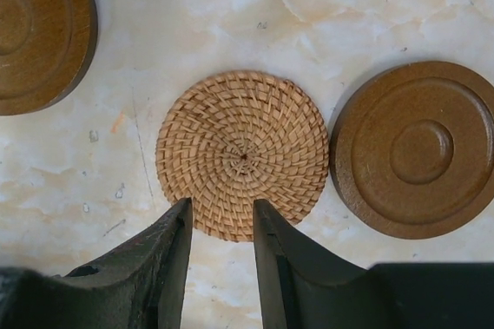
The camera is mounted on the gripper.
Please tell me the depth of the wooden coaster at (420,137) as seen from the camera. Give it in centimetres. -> 20.5 cm
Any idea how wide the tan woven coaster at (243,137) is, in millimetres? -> 106 mm
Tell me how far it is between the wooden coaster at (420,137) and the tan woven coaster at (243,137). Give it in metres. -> 0.108 m
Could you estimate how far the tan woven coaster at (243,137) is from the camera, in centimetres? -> 20.7 cm
